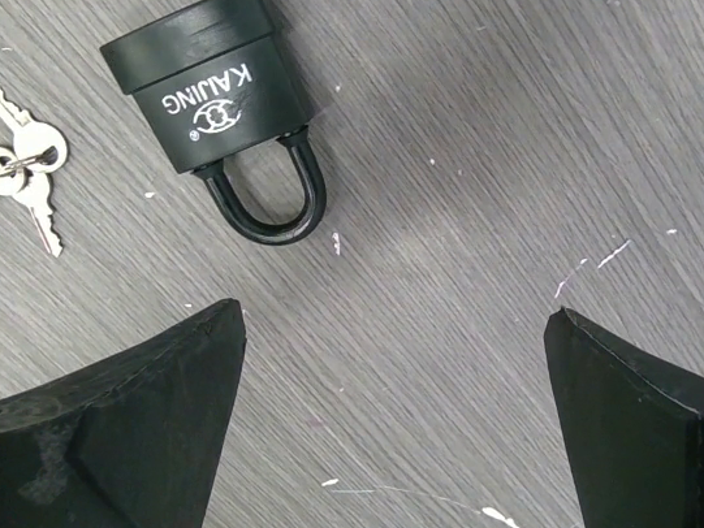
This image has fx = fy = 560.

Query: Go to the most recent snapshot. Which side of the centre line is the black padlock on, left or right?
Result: Left
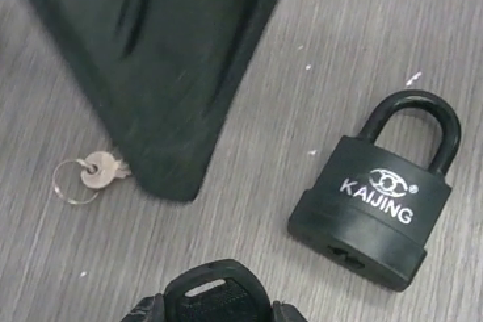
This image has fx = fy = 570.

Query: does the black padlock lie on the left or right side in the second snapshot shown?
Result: Right
